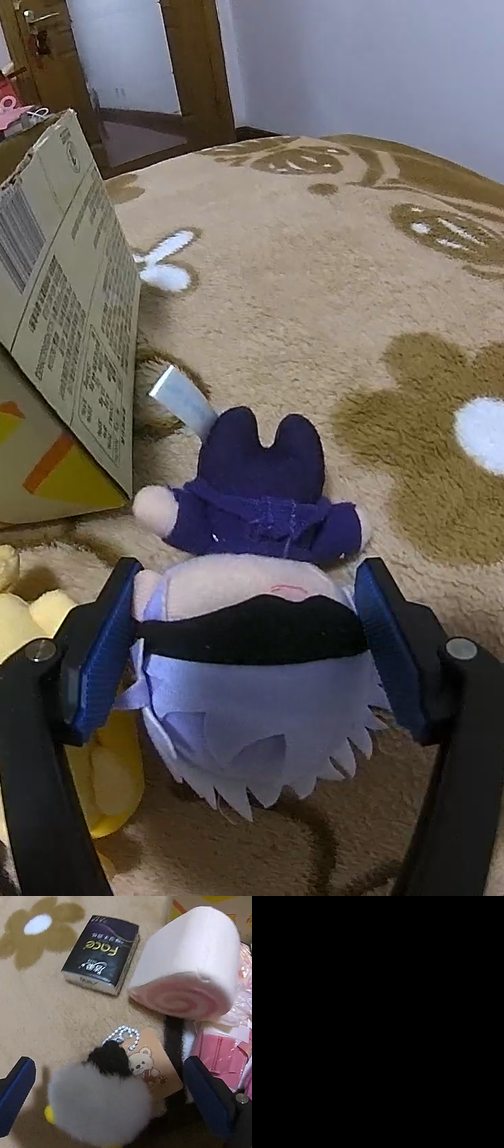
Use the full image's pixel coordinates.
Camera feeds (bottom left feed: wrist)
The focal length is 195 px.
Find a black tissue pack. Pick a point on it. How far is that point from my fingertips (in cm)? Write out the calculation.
Where the fingertips would meet: pixel (110, 1055), depth ≈ 13.1 cm
Black tissue pack: pixel (102, 954), depth ≈ 14.6 cm
Forward = object depth − fingertip depth = 14.6 − 13.1 = 1.5 cm
Right of the fingertips ≈ -0.6 cm
Down from the fingertips ≈ -7.4 cm
Straight-line distance = √(forward² + right² + down²) = √(1.5² + (-0.6)² + (-7.4)²) = 7.6 cm
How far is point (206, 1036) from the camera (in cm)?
11.5
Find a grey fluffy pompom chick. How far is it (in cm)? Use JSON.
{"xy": [97, 1101], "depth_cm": 9.1}
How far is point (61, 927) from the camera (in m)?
0.19
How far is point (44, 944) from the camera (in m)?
0.18
